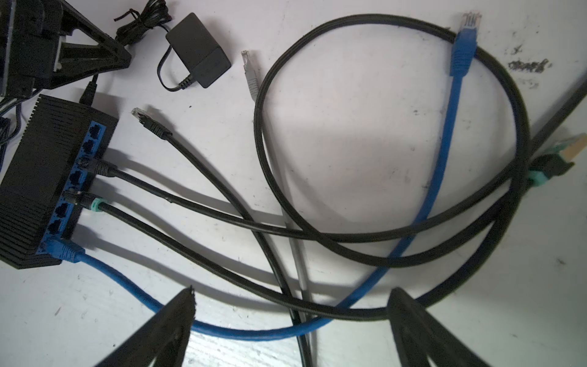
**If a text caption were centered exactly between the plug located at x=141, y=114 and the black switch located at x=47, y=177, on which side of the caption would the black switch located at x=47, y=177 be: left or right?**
left

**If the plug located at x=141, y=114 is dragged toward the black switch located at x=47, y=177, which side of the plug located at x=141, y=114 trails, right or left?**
right

